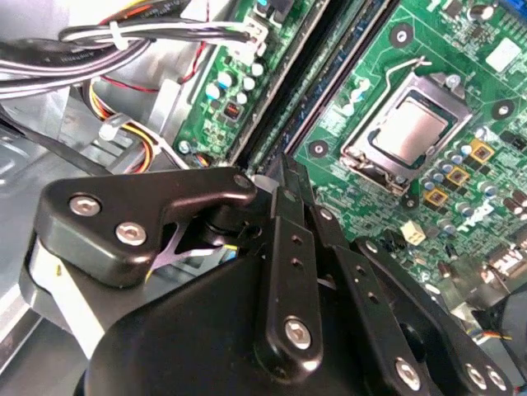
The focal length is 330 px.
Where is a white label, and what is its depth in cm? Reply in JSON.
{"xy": [506, 53], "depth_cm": 16.9}
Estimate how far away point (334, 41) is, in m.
0.17
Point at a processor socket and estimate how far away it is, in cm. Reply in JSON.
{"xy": [399, 136], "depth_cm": 19.1}
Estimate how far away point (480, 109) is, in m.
0.18
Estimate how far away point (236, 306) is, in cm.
7.3
